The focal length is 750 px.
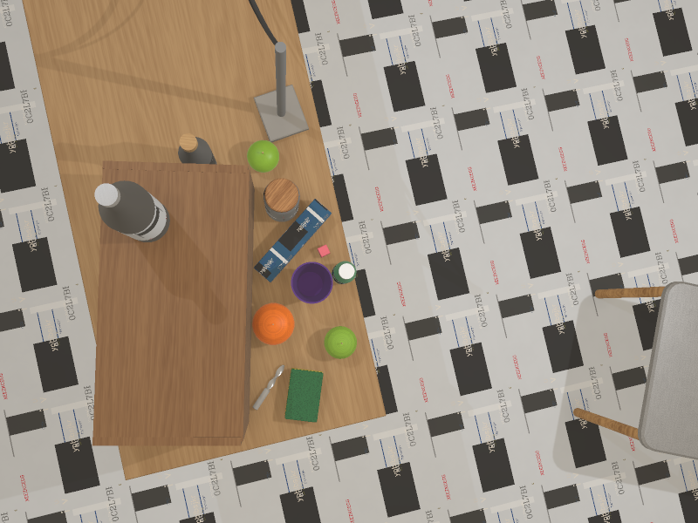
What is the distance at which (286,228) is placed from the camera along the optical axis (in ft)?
5.02

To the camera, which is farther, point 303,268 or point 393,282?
point 393,282

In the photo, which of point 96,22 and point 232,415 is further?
point 96,22

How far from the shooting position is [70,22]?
59.72 inches

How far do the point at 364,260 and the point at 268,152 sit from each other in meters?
0.89

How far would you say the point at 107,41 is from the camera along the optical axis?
59.89 inches

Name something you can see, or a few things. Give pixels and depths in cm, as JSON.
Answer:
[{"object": "cup", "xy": [311, 282], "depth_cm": 152.4}, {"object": "jar", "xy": [281, 200], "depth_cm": 138.1}, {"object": "sponge", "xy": [304, 395], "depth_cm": 148.5}]

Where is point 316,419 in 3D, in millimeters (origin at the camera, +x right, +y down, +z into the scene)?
(-65, 315, 1484)

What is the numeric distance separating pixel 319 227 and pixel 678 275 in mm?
1428

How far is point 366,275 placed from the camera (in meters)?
2.31

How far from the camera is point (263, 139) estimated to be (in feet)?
5.04

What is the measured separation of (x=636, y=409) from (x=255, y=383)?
1409 mm

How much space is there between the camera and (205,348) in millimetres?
1279

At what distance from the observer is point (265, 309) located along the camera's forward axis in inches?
57.20

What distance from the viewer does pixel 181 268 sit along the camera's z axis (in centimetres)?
128.3

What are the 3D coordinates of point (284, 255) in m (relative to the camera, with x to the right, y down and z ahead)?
(-0.128, -0.011, 1.489)

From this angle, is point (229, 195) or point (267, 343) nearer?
point (229, 195)

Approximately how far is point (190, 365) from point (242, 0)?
30.49 inches
